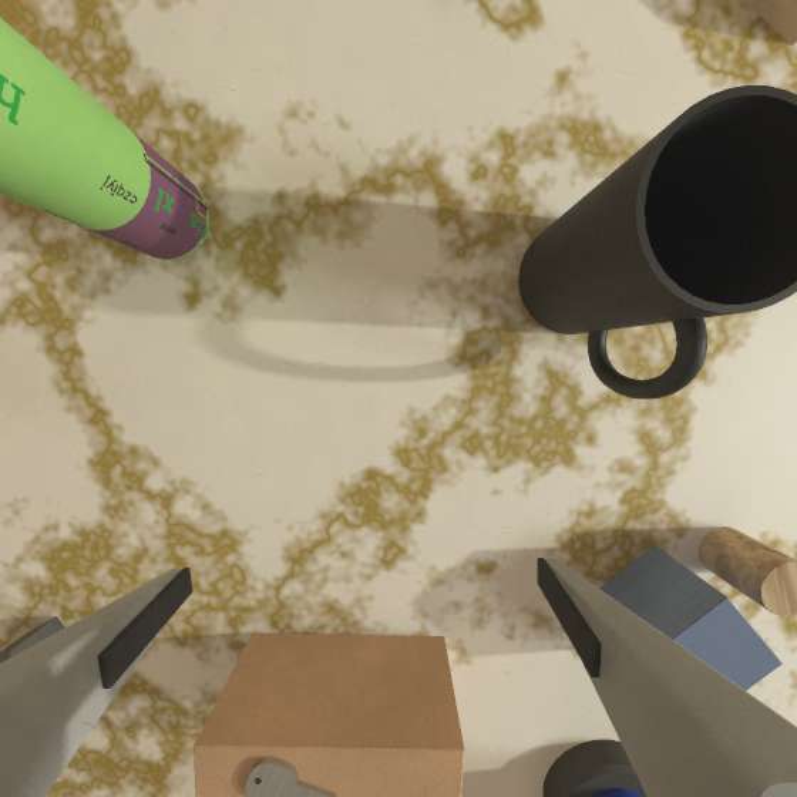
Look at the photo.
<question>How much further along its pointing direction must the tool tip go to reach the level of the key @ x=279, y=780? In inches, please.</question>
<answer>That'd be 2.0 in.</answer>
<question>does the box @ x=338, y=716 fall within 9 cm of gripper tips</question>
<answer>no</answer>
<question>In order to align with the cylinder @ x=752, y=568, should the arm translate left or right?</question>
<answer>right</answer>
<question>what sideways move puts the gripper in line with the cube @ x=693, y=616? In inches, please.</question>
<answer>7.1 in to the right.</answer>
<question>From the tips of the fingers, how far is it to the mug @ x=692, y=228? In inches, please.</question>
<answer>Approximately 8.8 in.</answer>
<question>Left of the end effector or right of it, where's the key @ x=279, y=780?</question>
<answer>left</answer>
